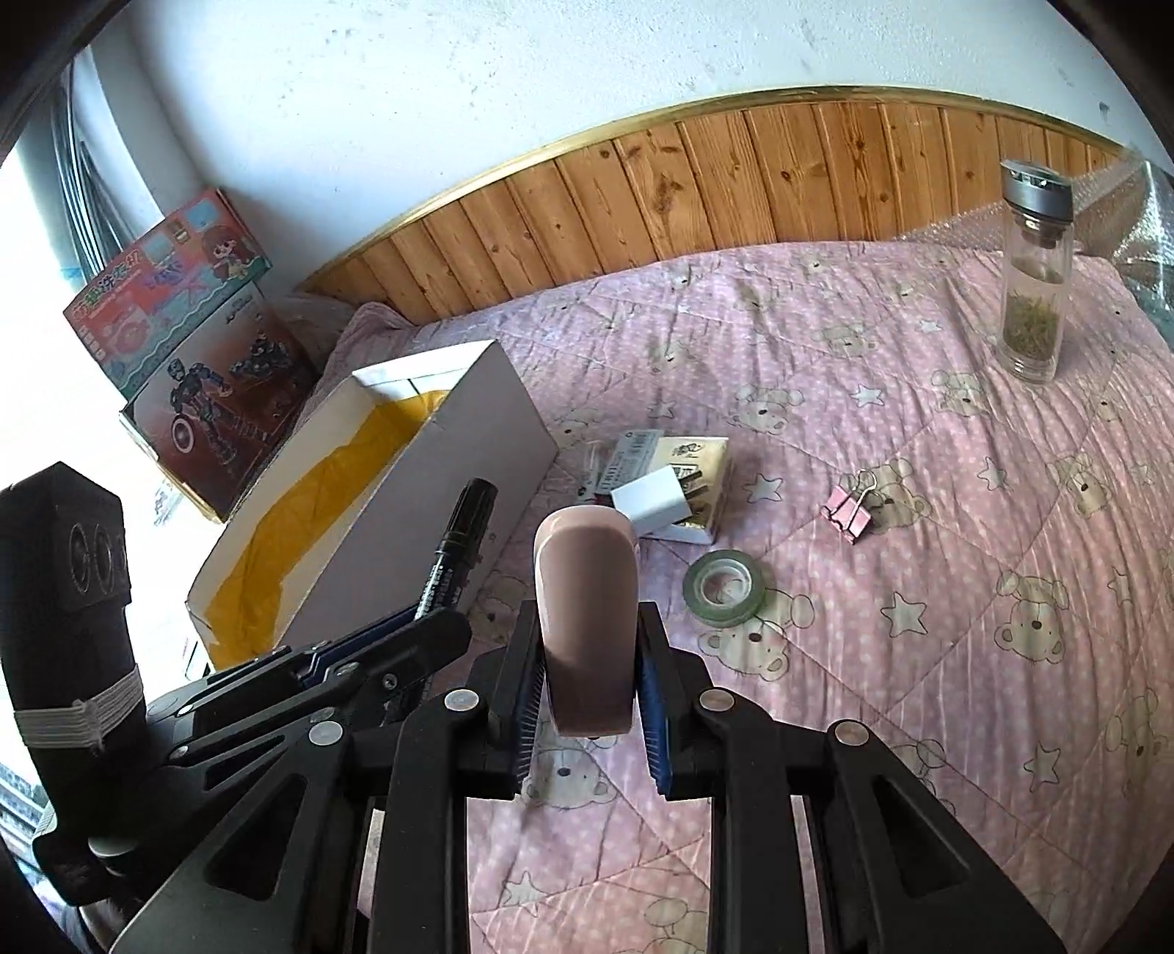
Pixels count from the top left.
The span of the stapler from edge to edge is 2 cm.
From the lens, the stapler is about 10 cm away.
